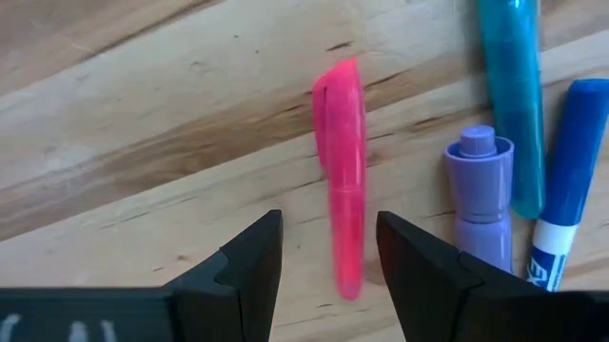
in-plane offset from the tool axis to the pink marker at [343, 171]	Right: 0.1 cm; up: 2.4 cm.
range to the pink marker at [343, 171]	9.5 cm.
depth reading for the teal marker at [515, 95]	8.8 cm.
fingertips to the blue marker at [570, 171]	7.7 cm.
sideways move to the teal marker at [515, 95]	Right: 5.0 cm.
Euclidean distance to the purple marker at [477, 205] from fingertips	4.6 cm.
